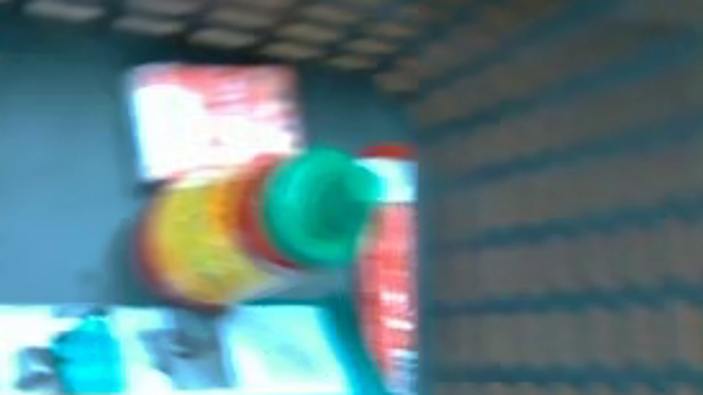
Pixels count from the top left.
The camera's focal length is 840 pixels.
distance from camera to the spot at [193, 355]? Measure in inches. 15.0 inches from the camera.
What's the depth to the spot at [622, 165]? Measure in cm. About 35.3 centimetres.
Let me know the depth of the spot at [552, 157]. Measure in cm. It's 39.0 centimetres away.
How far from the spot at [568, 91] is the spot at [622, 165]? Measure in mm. Roughly 47 millimetres.
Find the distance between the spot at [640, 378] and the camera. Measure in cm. Approximately 34.0 centimetres.
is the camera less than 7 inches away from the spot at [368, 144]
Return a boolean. false
